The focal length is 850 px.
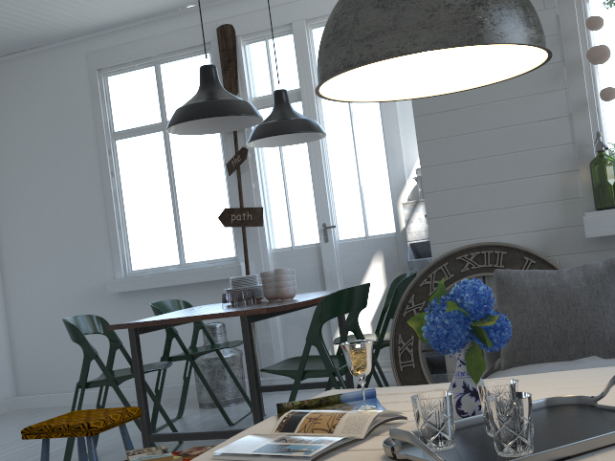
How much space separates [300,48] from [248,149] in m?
1.03

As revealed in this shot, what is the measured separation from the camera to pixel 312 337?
4519 mm

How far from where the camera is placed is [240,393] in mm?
7384

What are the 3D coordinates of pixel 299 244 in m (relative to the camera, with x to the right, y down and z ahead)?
(-0.07, 0.13, 7.79)

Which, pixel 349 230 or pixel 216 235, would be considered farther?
pixel 216 235

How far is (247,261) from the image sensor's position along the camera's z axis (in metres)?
7.67

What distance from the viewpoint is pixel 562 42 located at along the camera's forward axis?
455 cm

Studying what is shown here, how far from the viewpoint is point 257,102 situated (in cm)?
791

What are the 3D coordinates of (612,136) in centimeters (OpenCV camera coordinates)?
(164, -51, 454)

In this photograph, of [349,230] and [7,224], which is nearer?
[349,230]

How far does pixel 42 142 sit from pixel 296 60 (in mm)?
2875

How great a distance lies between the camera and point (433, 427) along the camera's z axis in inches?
70.8

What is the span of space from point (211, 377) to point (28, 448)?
1.58m

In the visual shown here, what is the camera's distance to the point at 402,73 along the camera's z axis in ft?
8.04

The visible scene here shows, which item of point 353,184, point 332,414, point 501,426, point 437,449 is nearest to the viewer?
point 501,426

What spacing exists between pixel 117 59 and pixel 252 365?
459 centimetres

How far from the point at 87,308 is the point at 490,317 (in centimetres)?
710

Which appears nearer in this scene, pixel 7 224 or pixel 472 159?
pixel 472 159

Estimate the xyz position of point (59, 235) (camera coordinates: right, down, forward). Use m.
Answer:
(-2.53, 0.06, 8.73)

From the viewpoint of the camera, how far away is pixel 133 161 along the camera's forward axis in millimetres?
8448

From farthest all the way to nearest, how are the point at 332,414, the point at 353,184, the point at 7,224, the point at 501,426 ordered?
1. the point at 7,224
2. the point at 353,184
3. the point at 332,414
4. the point at 501,426

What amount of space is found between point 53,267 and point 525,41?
754 cm

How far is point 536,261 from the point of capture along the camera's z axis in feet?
14.9
